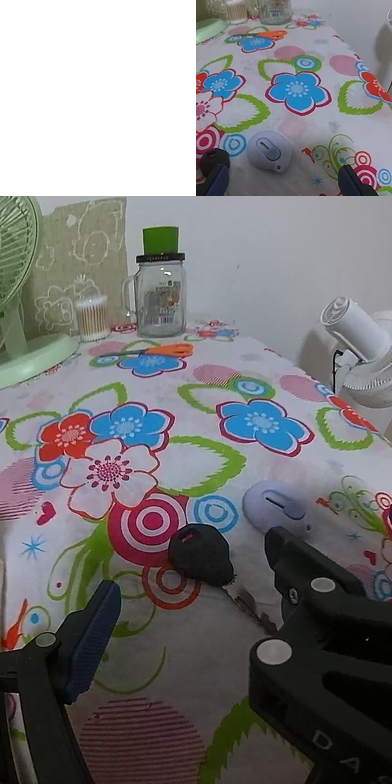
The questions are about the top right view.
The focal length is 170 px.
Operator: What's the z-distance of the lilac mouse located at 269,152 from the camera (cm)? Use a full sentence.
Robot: In camera coordinates, the lilac mouse located at 269,152 has a depth of 14.5cm.
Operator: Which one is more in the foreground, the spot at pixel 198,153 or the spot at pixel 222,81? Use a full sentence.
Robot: In the comparison between the spot at pixel 198,153 and the spot at pixel 222,81, the closer to the camera is the spot at pixel 198,153.
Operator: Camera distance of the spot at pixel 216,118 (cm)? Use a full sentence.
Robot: The spot at pixel 216,118 appears at a camera distance of 18.8cm.
